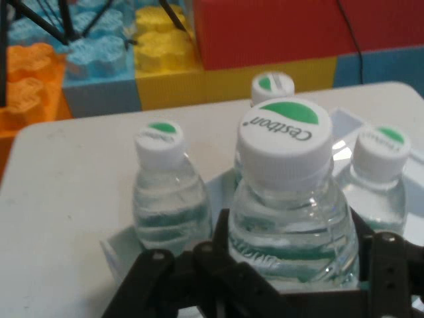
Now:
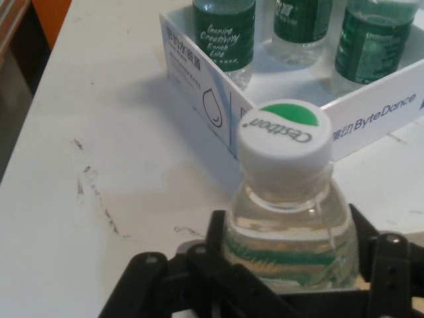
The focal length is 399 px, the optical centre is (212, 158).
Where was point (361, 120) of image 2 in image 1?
out of view
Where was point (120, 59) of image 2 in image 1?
[59, 262]
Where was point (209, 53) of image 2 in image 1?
hidden
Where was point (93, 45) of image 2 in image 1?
[27, 241]
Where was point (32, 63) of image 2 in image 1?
out of view
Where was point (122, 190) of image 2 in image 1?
out of view
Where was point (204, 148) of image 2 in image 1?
out of view
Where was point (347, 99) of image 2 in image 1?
out of view
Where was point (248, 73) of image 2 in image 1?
hidden
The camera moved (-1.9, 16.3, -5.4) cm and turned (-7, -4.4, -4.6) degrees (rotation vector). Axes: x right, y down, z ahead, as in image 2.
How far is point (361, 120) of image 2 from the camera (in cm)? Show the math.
Same point in image 1: out of view, so can't triangulate
Estimated depth ≈ 34.6 cm
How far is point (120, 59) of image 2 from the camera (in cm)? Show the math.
Same point in image 1: (59, 262)
Lens distortion: small
Without the rotation = (59, 262) rotated by (7, 4.4, 4.6) degrees = (91, 199)
Disparity in y = 199 - 59 = 140 px
Pixels from centre = 199 - 158 = 41 px
Depth = (focal length · move down - pixels from centre · move ahead) / disparity = (399 · 16.3 - 41 · (-5.4)) / 140 = (6503.7 - (-221.4)) / 140 = 6725.1 / 140 = 48.0 cm
